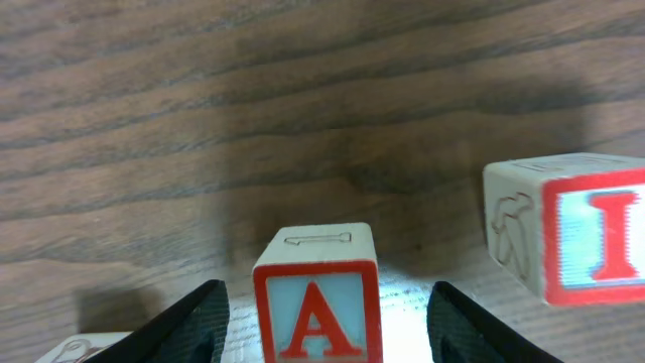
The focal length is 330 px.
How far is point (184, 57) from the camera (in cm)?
10.0
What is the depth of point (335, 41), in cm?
9.6
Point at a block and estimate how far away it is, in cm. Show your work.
Pixel: (314, 268)
Edge pixels: (256, 299), (378, 292)
Size in the image = sqrt((378 - 256)^2 + (299 - 292)^2) = 122 px
Physical size: about 2.8 cm
Distance from the camera = focal length * physical size / size in the image = 330 * 2.8 / 122 = 7.6 cm
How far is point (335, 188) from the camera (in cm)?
10.3
